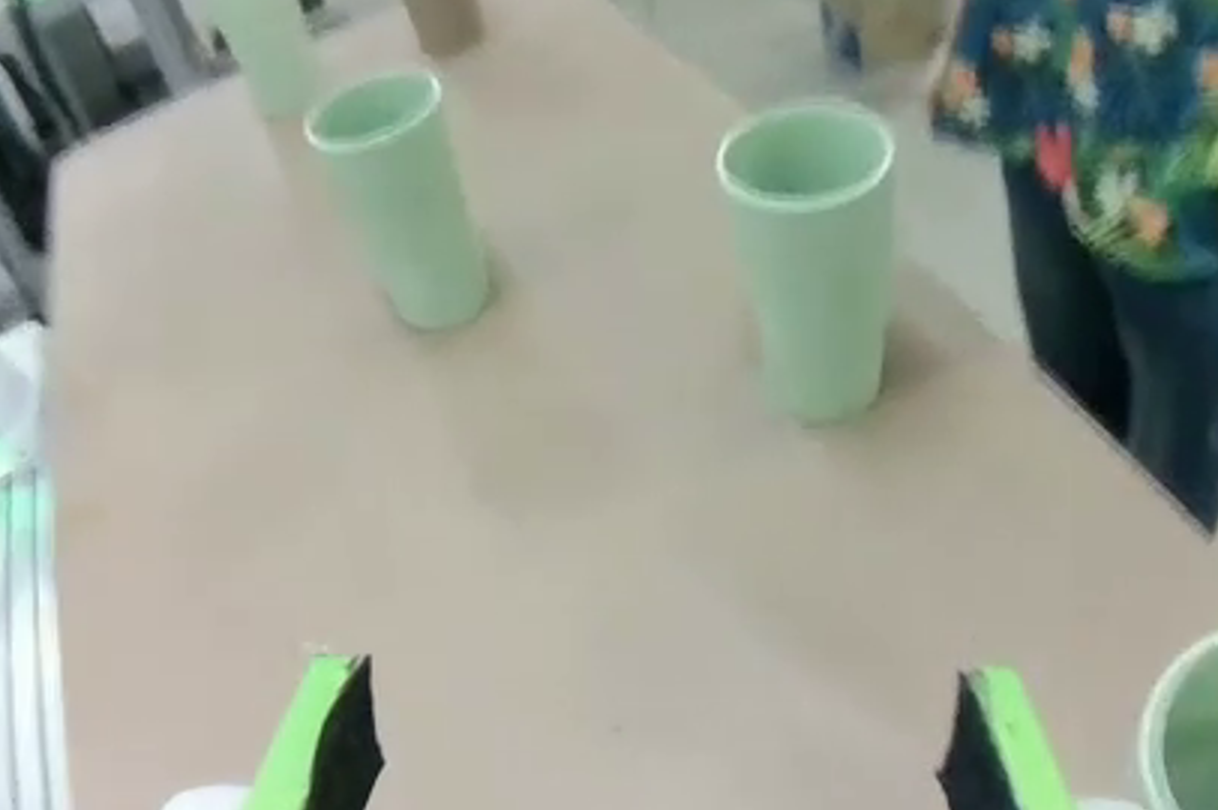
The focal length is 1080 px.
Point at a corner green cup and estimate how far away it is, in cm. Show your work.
Pixel: (802, 169)
Edges: (805, 106), (805, 421)
Size in pixels = 421 - 106 = 315 px
Actual size ≈ 17.7 cm
Distance from the camera = focal length * actual size / size in pixels = 1080 * 17.7 / 315 = 60.7 cm
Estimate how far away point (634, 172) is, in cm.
82.0
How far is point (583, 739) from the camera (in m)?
0.492
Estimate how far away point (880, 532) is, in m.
0.538
